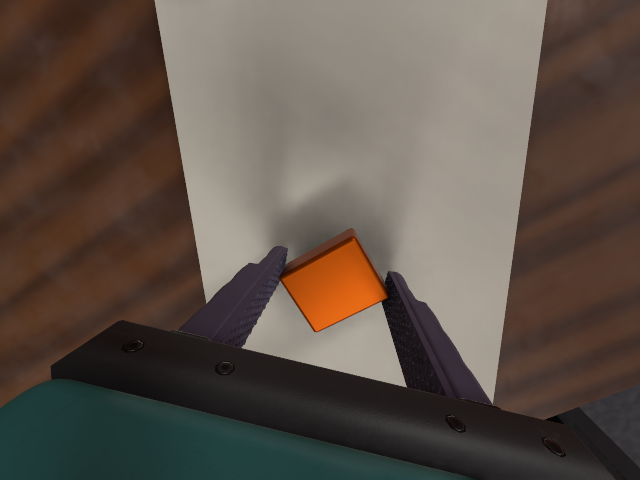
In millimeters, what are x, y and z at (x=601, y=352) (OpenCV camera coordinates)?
(247, 99, 232)

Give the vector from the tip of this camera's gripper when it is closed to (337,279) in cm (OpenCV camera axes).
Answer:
(0.0, 0.0, -3.1)

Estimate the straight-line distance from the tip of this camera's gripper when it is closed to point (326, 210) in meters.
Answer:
0.05

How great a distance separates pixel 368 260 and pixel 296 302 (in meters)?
0.06

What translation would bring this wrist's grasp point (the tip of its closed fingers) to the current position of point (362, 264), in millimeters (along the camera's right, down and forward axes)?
(16, -10, -35)

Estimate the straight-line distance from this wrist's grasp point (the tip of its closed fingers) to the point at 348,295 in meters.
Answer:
0.03

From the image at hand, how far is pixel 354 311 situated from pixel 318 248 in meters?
0.05

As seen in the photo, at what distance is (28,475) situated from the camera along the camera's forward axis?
39mm

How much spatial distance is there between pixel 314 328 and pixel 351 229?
7.5cm

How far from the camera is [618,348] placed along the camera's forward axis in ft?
0.76

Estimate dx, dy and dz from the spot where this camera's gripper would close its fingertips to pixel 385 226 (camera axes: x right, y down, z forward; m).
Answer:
(0.041, -0.037, 0.005)

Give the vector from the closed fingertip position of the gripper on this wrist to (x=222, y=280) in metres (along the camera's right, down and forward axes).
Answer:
(-0.098, 0.010, 0.029)

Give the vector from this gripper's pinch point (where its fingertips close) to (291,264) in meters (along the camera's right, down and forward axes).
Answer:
(-0.032, -0.008, -0.015)

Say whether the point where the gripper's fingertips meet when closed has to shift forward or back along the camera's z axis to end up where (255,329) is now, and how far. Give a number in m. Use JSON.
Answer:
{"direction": "forward", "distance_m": 0.039}

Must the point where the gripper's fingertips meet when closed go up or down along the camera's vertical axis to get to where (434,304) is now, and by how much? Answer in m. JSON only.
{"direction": "down", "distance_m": 0.029}

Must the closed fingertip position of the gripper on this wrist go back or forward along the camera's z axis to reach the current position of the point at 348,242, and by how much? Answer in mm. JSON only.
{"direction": "back", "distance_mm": 38}

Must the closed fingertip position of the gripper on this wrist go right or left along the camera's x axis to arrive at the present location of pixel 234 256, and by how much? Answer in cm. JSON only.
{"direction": "left", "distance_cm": 8.5}

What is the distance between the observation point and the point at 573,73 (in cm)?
18.3

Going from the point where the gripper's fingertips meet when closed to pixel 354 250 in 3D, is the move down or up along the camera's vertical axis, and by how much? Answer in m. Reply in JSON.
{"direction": "up", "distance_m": 0.019}

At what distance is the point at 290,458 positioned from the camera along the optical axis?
49mm
